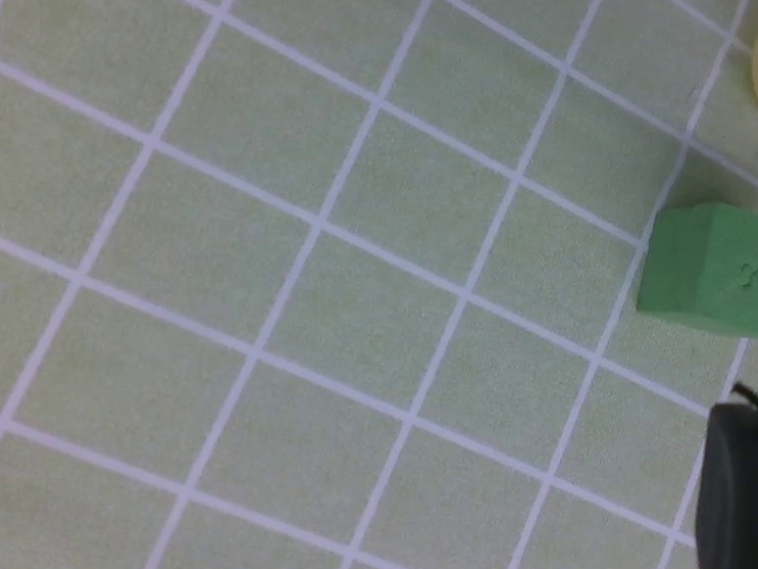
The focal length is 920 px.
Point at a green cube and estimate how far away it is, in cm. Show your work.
Position in the image: (727, 257)
Opposite edges: (711, 331), (737, 208)
Size in the image = sqrt((737 - 711)^2 + (331 - 208)^2) = 126 px
Actual size ≈ 3.7 cm
Distance from the camera = focal length * actual size / size in the image = 920 * 3.7 / 126 = 27.0 cm
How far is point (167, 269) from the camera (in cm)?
24.3
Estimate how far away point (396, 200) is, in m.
0.267
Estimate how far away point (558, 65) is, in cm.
29.0
